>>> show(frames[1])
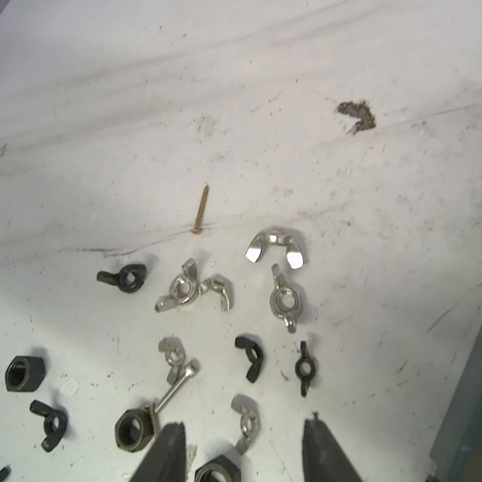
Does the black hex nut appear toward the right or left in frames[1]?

left

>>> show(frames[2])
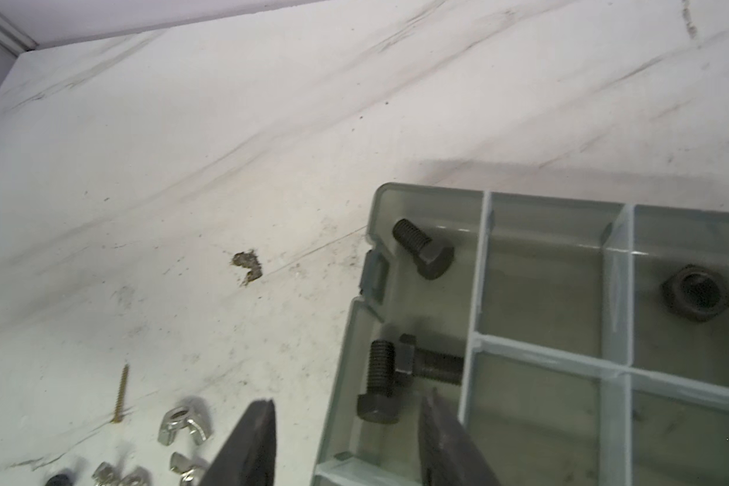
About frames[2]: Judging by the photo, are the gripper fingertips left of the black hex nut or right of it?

left

